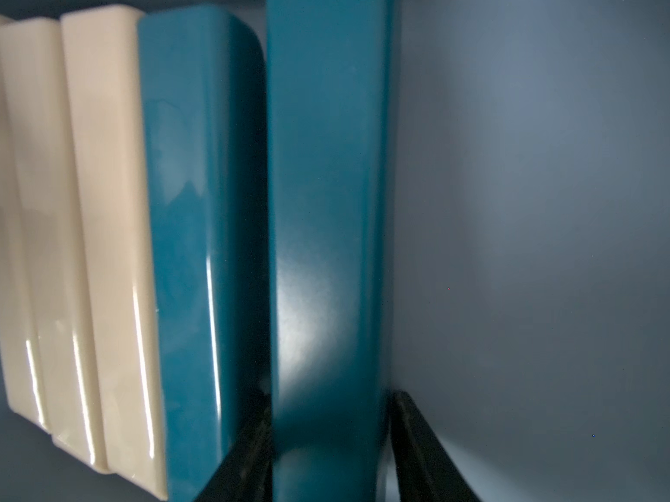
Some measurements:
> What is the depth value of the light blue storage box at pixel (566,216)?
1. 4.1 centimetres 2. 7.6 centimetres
2.
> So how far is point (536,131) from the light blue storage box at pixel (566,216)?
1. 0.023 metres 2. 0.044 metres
1.
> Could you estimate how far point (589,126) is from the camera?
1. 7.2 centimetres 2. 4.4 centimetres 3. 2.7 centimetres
1.
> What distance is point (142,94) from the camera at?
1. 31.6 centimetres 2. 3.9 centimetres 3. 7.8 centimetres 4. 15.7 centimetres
3.
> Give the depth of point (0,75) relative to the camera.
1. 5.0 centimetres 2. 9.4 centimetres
2.
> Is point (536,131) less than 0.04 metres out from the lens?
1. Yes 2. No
2.
